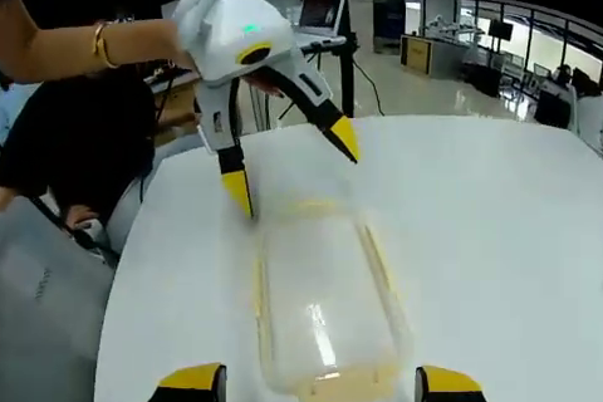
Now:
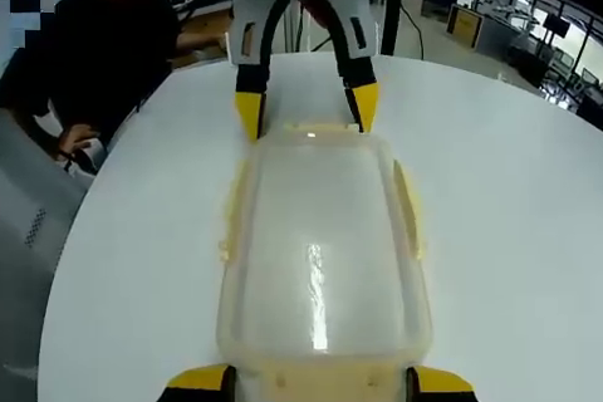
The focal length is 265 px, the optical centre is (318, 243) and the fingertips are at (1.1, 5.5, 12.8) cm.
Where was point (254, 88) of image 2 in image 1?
[235, 167]
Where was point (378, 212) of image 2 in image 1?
[360, 265]
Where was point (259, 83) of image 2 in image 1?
[238, 162]
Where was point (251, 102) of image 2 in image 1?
[237, 180]
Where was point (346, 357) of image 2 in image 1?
[351, 366]
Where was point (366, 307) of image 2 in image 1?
[361, 330]
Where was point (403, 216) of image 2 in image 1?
[378, 266]
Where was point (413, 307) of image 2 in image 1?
[395, 325]
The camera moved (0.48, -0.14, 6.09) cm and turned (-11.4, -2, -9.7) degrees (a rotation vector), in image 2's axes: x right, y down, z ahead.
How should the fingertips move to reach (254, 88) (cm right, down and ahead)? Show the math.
Match in image 1: (235, 167)
Lens distortion: too large to triangulate
Depth by eye ≈ 17.0 cm
Right of the camera ≈ -4.8 cm
Down from the camera ≈ -11.6 cm
From the fingertips = (right, down, depth) - fingertips = (-4.8, -11.6, 17.0) - (1.1, 5.5, 12.8) = (-5.9, -17.1, 4.2) cm
Between the fingers? no
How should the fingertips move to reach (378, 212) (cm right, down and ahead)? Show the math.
Match in image 1: (360, 265)
Lens distortion: small
Corrected for the turn = (360, 265) rotated by (11.4, 2, 9.7) degrees = (370, 220)
Shift in x = 370 - 378 = -8 px, too small to triangulate
Depth by eye ≈ 17.4 cm
Right of the camera ≈ 4.1 cm
Down from the camera ≈ -2.0 cm
From the fingertips = (right, down, depth) - fingertips = (4.1, -2.0, 17.4) - (1.1, 5.5, 12.8) = (3.0, -7.5, 4.6) cm
Between the fingers? no
